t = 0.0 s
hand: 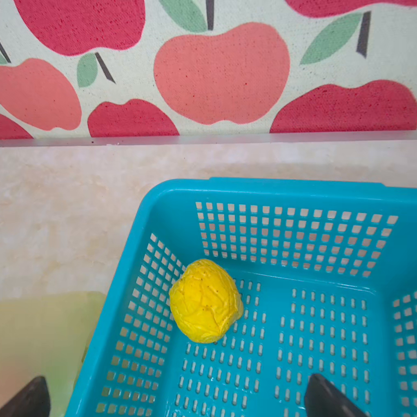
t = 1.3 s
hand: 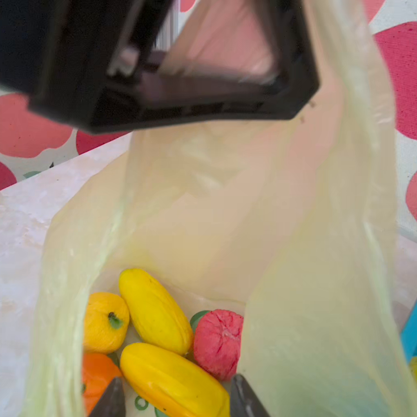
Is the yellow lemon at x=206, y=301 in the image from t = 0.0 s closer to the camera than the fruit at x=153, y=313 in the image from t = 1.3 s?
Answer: yes
